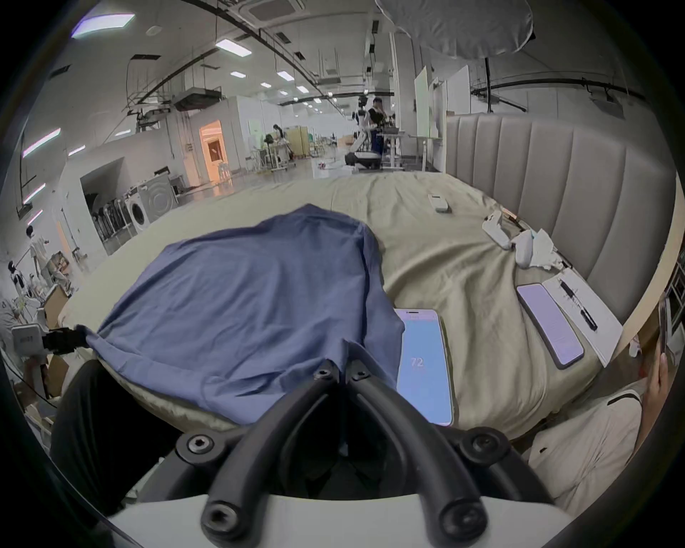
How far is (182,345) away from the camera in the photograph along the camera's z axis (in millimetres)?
224

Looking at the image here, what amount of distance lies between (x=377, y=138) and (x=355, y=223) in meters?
4.167

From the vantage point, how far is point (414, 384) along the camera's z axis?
17.8 centimetres

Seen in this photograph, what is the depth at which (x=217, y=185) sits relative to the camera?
4902mm

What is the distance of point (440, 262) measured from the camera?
1.106 feet

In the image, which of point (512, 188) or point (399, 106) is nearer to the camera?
point (512, 188)

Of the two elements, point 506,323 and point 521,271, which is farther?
point 521,271

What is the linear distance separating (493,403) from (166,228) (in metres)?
1.254

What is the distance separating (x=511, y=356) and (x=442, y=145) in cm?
390.9

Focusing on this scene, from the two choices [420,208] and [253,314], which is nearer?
[253,314]

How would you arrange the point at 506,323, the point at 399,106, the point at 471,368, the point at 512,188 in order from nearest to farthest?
the point at 471,368 < the point at 506,323 < the point at 512,188 < the point at 399,106

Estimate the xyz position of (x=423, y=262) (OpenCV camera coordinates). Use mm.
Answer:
(140, -20, 334)

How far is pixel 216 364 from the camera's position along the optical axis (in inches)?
8.13

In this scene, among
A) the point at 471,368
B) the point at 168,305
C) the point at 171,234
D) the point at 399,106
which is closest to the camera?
the point at 471,368

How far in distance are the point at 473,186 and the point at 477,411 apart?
2.898ft

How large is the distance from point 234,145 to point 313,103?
305.5cm

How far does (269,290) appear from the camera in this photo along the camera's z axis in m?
0.312

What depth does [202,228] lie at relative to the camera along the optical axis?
0.607 m

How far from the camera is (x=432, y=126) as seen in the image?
2756mm

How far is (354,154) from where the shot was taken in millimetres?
3549

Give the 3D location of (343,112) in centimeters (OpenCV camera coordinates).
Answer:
(2.1, -553.9, 549.4)

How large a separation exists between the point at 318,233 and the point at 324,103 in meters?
7.546

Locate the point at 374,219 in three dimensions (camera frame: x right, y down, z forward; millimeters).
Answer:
(81, -140, 504)
